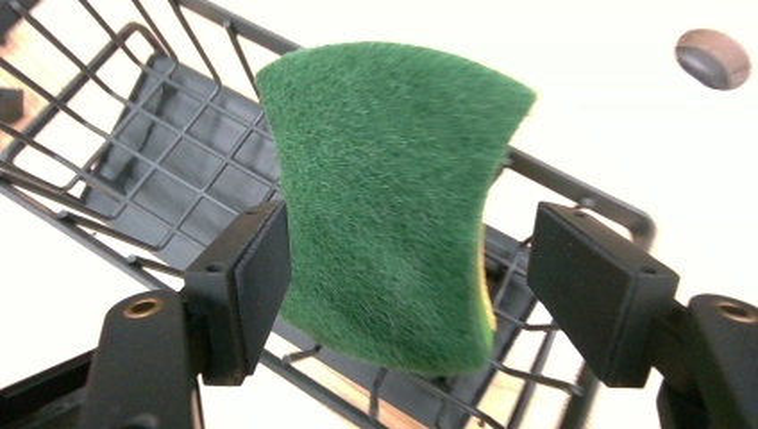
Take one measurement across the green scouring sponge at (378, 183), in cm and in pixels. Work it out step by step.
Physical size ≈ 9.7 cm
Edge pixels: (349, 354), (403, 45)
Apparent size = √((403 − 349)² + (354 − 45)²) = 314 px
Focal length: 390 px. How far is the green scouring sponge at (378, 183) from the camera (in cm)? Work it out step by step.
Depth = focal length × physical size / apparent size = 390 × 9.7 / 314 = 12.0 cm
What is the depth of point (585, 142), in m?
0.236
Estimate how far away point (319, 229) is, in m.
0.121
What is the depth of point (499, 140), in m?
0.101
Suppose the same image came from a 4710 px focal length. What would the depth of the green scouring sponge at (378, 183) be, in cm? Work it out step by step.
Depth = focal length × physical size / apparent size = 4710 × 9.7 / 314 = 145.5 cm
